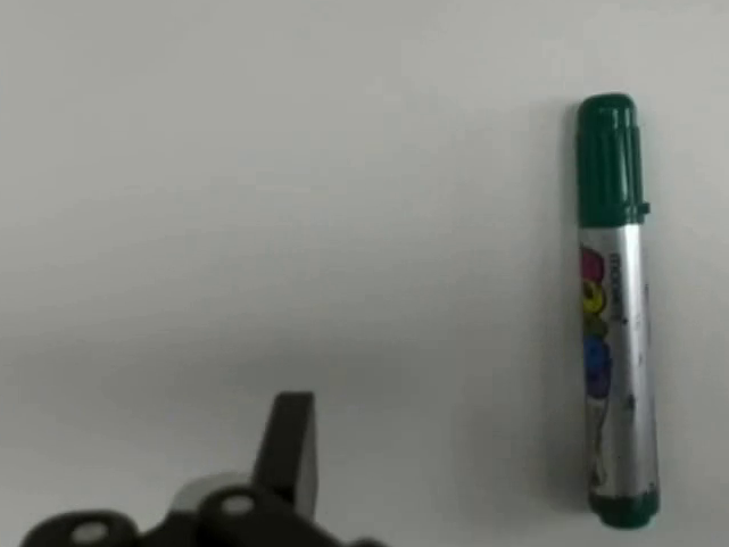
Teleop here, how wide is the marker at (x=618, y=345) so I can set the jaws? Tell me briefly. Somewhere near 17 mm.
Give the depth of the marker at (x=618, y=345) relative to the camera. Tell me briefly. Looks like 221 mm.
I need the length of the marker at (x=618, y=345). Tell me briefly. About 116 mm.
